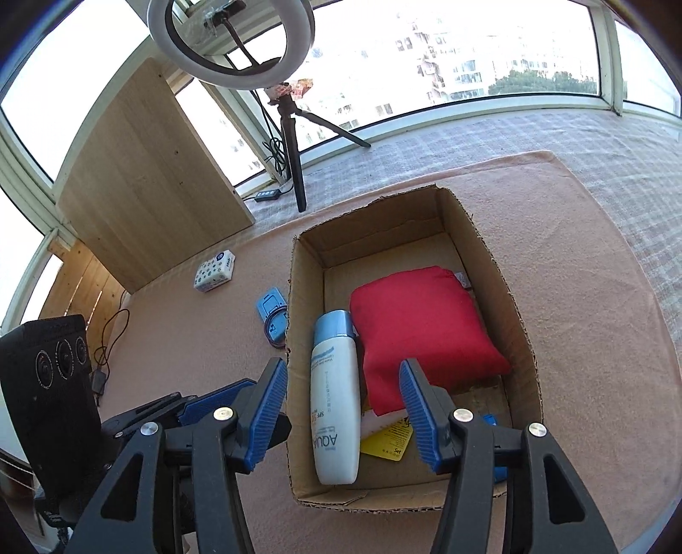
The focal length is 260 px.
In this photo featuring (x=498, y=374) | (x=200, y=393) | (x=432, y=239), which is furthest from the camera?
(x=200, y=393)

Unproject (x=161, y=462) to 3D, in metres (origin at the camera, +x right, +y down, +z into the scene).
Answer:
(-0.054, 0.049, 0.052)

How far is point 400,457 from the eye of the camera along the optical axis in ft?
0.553

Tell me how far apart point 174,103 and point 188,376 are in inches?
17.39

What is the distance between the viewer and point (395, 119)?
0.436 m

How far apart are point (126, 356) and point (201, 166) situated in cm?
46.9

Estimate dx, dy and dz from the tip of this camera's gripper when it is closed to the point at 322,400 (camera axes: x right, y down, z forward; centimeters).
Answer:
(-1.7, 4.3, 5.9)

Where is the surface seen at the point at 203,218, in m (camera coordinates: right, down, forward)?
(-0.272, -0.152, 0.449)

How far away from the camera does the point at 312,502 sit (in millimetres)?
133

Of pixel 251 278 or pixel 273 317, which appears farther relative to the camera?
pixel 251 278

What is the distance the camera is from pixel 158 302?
0.499 metres

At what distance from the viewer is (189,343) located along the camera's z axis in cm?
36.7

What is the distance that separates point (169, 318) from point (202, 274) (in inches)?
5.45

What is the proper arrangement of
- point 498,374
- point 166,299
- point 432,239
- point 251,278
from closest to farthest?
1. point 498,374
2. point 432,239
3. point 251,278
4. point 166,299

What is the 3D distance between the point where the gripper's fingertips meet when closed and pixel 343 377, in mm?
66

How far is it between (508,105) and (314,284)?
530 millimetres

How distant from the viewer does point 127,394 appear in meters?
0.389

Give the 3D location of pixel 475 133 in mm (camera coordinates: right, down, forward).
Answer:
(234, -288, 356)

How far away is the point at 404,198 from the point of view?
242 millimetres

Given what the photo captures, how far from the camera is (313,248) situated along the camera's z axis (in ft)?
0.936

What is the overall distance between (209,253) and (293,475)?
0.464m

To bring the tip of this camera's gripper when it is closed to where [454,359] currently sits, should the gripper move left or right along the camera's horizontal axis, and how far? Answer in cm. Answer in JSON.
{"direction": "right", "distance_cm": 7.3}

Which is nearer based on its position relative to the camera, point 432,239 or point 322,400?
point 322,400

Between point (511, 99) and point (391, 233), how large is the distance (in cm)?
46.5

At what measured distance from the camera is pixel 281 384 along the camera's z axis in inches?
4.13

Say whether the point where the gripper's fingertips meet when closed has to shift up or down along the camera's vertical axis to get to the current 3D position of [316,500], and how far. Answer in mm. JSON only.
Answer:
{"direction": "down", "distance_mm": 103}
